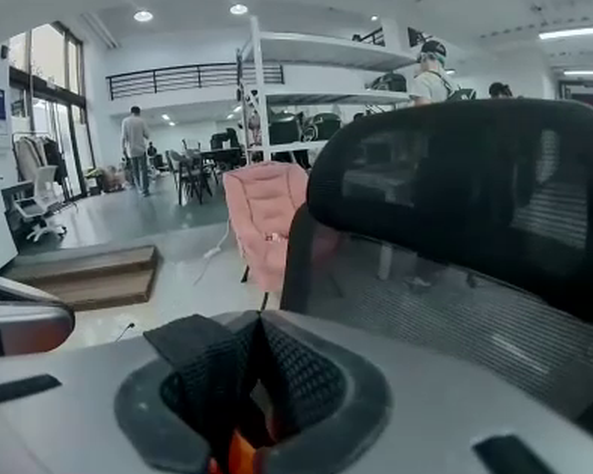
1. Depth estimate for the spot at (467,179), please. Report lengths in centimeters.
19.6 centimeters
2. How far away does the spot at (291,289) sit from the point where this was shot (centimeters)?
44.0 centimeters
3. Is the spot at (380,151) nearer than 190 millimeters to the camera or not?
nope
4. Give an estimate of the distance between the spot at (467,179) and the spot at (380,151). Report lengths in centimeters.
10.4 centimeters
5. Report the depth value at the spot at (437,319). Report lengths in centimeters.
25.7 centimeters
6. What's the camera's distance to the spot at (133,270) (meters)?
1.702 meters
